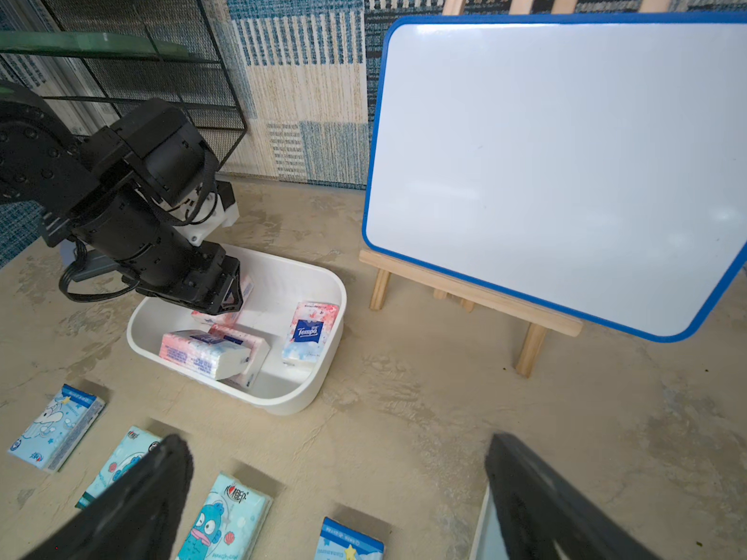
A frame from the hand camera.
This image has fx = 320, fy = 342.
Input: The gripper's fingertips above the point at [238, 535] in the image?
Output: Yes.
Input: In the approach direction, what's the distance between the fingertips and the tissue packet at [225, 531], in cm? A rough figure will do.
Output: 9 cm.
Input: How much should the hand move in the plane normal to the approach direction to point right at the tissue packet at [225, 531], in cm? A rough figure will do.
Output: Left: 10 cm and down: 22 cm.
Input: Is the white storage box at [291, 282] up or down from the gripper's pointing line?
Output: Down.
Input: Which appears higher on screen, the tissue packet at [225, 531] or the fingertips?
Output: The fingertips.
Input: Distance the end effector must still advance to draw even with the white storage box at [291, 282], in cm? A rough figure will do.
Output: 32 cm.
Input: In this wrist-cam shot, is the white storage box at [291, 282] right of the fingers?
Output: No.
